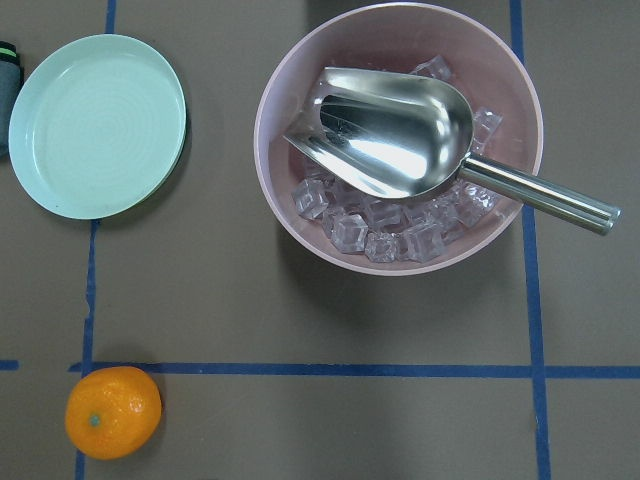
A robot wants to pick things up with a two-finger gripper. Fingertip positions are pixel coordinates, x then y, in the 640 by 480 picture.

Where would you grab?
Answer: [[103, 359], [134, 461]]

